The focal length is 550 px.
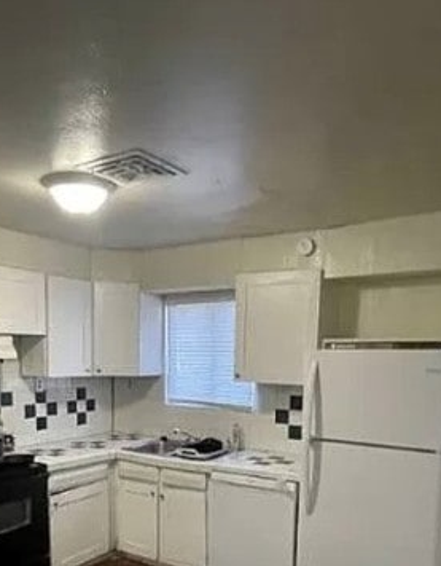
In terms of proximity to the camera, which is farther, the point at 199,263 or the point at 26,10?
the point at 199,263

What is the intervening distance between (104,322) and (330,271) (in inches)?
63.3

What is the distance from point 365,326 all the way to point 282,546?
1471 millimetres

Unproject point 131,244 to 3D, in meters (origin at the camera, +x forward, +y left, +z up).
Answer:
(3.98, 0.64, 0.24)

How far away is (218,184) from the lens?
2588 millimetres

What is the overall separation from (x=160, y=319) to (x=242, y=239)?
0.96 metres

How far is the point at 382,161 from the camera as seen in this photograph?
237 cm

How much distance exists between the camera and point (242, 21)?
1427mm

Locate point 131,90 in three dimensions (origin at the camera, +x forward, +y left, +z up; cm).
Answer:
(171, 26, 53)

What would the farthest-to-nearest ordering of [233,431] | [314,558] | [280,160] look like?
[233,431], [314,558], [280,160]

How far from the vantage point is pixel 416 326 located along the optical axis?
3439mm

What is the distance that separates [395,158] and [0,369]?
265cm

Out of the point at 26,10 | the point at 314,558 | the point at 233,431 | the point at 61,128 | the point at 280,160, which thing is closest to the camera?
the point at 26,10

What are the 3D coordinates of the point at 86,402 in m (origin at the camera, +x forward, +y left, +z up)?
(4.18, 1.06, -0.95)

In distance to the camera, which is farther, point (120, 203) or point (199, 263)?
point (199, 263)

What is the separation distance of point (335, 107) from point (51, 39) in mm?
867

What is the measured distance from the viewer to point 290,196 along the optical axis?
283 centimetres

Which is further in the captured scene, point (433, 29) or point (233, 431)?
point (233, 431)

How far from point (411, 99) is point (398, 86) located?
10 cm

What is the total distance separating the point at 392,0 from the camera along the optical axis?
4.50 ft

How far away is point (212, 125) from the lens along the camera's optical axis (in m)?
1.97

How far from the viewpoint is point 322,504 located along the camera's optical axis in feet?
9.07

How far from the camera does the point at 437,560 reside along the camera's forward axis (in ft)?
8.05
